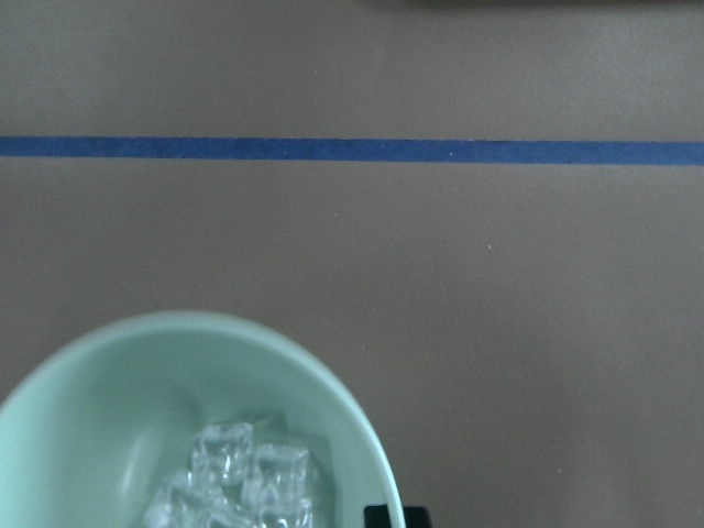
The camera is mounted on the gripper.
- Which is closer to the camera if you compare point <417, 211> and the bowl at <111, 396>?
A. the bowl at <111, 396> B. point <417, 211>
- A. the bowl at <111, 396>
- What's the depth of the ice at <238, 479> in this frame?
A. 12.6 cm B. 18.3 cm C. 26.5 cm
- B. 18.3 cm
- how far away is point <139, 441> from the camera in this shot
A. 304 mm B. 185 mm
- B. 185 mm
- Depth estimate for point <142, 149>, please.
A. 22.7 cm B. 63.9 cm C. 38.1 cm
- A. 22.7 cm
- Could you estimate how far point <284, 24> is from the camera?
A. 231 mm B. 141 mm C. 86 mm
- A. 231 mm
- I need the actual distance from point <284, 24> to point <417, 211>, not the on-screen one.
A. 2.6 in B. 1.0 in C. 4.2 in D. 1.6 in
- C. 4.2 in
